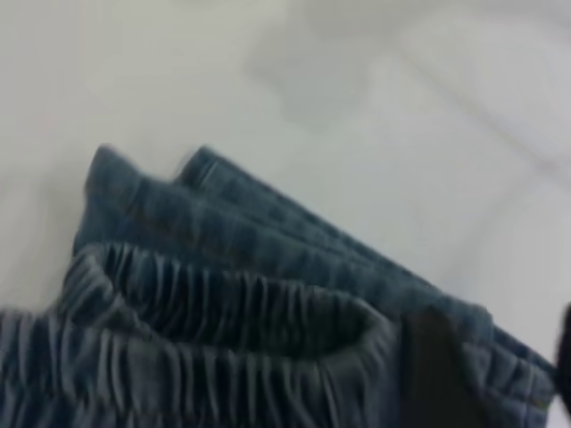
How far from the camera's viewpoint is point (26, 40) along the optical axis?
0.240 metres

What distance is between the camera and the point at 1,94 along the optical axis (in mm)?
230

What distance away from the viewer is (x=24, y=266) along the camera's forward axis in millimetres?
207

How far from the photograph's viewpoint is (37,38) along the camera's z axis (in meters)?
0.241

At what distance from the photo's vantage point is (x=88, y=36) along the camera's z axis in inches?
9.63

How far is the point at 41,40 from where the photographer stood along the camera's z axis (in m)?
0.241

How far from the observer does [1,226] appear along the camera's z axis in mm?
212

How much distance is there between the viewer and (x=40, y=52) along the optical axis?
23.9 centimetres

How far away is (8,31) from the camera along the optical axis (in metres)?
0.241
